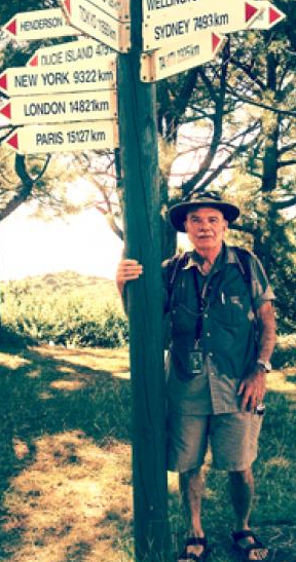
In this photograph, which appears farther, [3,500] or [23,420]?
[23,420]

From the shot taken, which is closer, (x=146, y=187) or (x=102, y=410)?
(x=146, y=187)

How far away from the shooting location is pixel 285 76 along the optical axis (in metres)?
13.9

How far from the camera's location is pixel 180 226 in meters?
3.84

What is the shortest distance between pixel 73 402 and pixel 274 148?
7.90m

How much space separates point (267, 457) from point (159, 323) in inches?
97.1

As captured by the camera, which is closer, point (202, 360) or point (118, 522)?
point (202, 360)

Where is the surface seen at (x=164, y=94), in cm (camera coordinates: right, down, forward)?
(28, -309, 1090)

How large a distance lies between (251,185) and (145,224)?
797 centimetres

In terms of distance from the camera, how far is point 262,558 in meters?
3.57

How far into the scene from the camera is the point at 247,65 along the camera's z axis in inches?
481

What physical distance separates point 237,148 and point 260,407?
10.9 metres

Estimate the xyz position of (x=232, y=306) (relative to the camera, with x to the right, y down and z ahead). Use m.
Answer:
(0.45, 0.14, 3.48)

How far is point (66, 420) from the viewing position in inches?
254

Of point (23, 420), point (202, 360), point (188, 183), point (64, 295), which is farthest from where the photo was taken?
point (64, 295)

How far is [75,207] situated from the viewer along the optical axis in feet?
58.1

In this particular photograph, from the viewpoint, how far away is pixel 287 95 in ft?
44.5

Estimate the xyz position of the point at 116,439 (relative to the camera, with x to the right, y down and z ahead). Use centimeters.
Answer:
(-28, 141, 591)

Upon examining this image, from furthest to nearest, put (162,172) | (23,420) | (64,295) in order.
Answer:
1. (64,295)
2. (162,172)
3. (23,420)

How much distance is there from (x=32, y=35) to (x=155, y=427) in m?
2.33

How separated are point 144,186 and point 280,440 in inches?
129

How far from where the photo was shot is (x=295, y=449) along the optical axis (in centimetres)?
564

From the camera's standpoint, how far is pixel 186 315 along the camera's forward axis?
3504 mm
